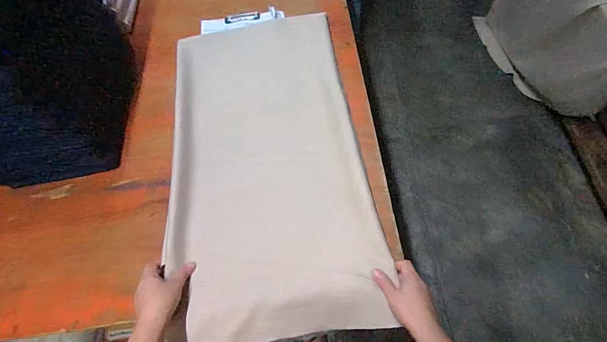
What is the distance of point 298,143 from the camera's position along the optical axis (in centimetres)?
71.1

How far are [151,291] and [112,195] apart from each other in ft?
1.007

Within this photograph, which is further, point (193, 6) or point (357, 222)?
point (193, 6)

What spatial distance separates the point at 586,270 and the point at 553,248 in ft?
0.453

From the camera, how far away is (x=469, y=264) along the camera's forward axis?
1.264m

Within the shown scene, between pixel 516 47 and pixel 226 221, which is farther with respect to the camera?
pixel 516 47

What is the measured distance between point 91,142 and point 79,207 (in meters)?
0.211

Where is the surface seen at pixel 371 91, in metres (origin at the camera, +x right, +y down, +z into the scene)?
(0.367, -0.423, 1.749)

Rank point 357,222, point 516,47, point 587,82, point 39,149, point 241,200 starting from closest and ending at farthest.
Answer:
point 357,222 < point 241,200 < point 39,149 < point 587,82 < point 516,47

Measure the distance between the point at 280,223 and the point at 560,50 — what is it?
1.503 meters

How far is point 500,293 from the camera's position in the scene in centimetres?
117.8

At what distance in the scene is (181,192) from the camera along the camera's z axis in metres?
0.661

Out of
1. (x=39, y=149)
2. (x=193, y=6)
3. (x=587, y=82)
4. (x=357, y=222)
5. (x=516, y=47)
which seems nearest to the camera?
(x=357, y=222)

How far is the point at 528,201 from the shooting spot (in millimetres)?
1392

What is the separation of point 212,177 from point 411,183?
108.7 centimetres

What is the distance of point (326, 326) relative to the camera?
1.776 feet

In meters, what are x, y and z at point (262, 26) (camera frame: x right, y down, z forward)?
(-0.106, -0.386, 0.899)

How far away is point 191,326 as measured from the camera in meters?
0.550

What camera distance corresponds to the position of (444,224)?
4.557ft

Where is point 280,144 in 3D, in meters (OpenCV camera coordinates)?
(-0.047, -0.058, 0.718)

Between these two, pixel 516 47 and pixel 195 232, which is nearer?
pixel 195 232

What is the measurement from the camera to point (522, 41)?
5.214 feet

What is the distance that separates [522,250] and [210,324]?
55.66 inches
